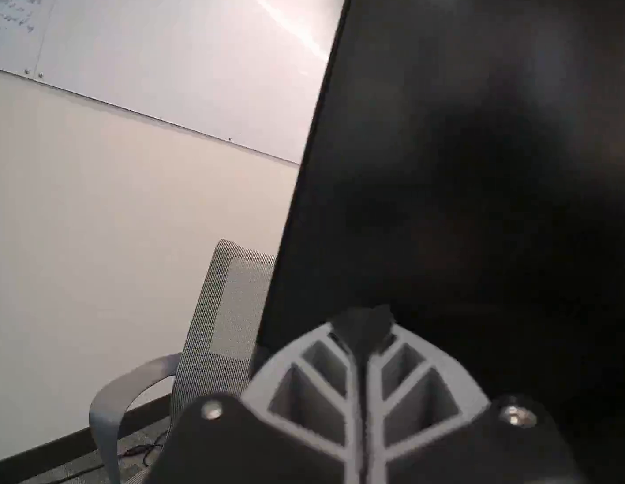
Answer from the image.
* **camera depth of pixel (578, 137):** 0.09 m.
* **farther item, the grey chair at (226, 325) vs pixel (62, 461):** Pixel (62, 461).
* **3D dist the grey chair at (226, 325) to pixel (31, 185):** 0.73 m.
* **camera depth of pixel (31, 185):** 1.18 m.
* **camera range to pixel (96, 178):** 1.36 m.
* **pixel (27, 384) / pixel (578, 137) distance:** 1.61 m.
